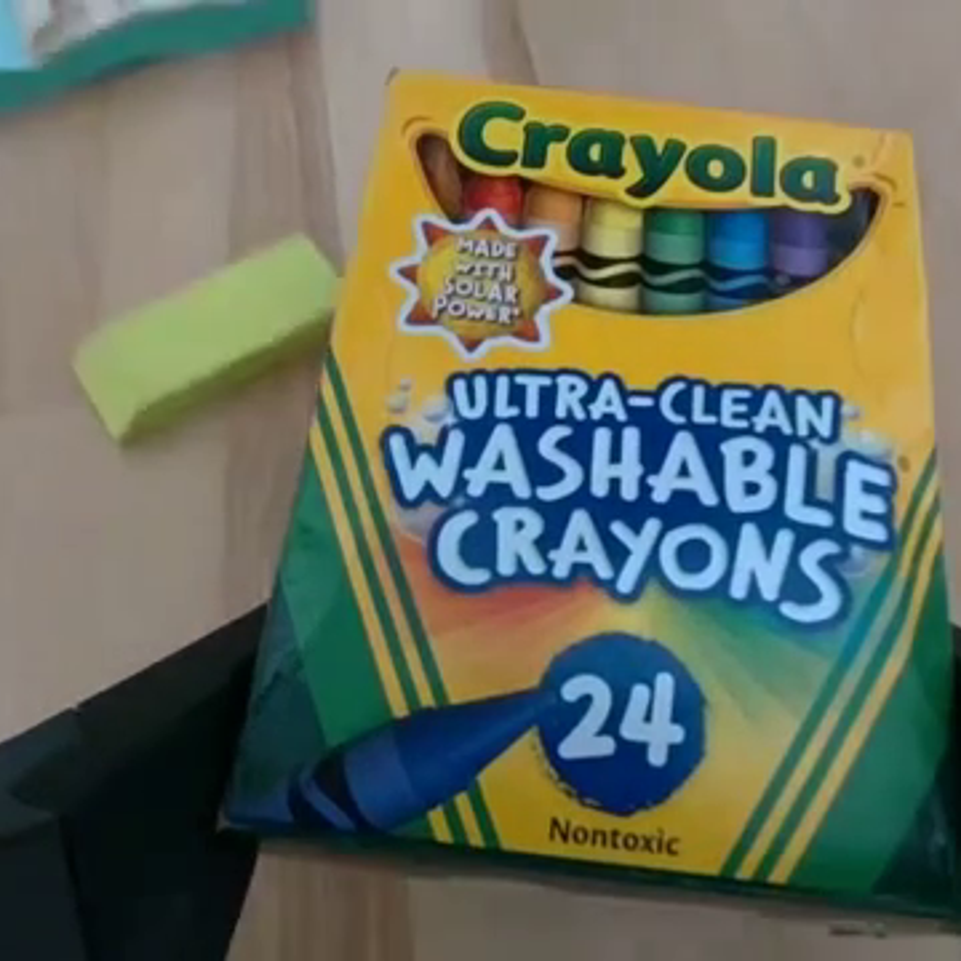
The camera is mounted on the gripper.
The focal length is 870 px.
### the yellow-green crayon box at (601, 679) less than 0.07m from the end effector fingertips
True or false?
true

